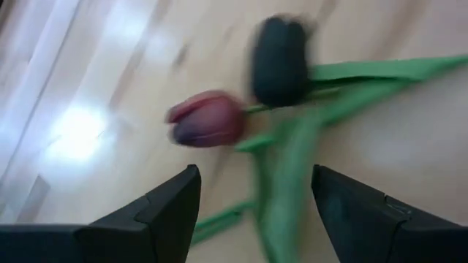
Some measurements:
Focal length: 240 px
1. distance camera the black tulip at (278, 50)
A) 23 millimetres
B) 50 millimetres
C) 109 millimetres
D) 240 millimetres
C) 109 millimetres
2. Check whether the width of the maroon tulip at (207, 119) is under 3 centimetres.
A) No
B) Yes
A) No
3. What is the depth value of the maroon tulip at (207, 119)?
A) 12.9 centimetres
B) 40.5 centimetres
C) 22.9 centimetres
A) 12.9 centimetres
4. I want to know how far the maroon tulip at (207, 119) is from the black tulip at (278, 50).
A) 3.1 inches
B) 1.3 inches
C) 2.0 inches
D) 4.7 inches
C) 2.0 inches
